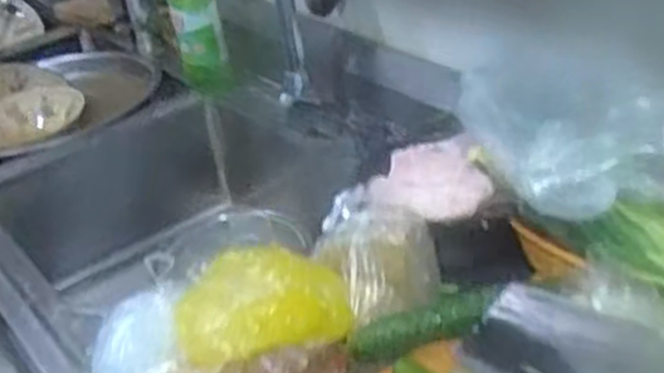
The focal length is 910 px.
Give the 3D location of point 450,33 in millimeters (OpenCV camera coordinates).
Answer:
(152, -196, 1156)

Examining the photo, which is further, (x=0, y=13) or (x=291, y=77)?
(x=0, y=13)

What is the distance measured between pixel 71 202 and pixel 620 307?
1070 millimetres

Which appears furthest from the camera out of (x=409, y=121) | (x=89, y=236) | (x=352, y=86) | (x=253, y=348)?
(x=89, y=236)

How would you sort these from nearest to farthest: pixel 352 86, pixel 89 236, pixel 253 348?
pixel 253 348
pixel 352 86
pixel 89 236

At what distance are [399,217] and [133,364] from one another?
11.73 inches

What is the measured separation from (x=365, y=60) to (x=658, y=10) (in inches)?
20.81

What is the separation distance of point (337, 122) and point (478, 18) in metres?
0.373

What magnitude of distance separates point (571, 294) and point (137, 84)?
1.251 meters

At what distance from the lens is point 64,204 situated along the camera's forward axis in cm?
159.8

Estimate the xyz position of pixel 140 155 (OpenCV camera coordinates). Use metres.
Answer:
(-0.343, -0.057, 1.645)

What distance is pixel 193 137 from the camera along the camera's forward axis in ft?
5.483

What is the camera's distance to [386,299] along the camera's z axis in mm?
904

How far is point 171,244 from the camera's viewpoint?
5.005ft

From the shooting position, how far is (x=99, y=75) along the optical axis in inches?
74.35

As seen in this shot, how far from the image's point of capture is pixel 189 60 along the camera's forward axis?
1.610 m

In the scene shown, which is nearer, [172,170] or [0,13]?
[172,170]

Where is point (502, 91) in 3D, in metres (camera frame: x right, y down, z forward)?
(0.169, -0.095, 0.896)

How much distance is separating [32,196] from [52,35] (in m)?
0.880

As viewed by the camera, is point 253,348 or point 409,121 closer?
point 253,348

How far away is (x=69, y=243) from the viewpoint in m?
1.608

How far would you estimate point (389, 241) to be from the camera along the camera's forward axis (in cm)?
89.3

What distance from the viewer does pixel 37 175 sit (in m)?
1.566
